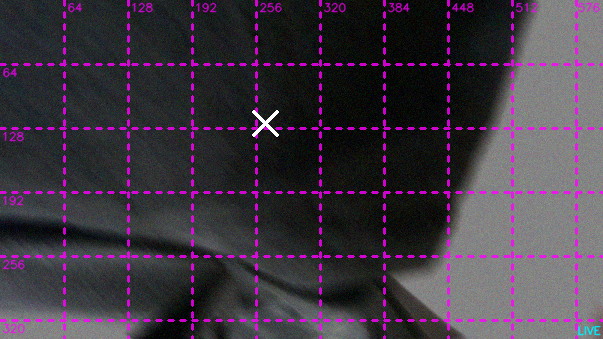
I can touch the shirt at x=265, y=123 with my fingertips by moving one centimetre left, six centimetres up and two centimetres back.
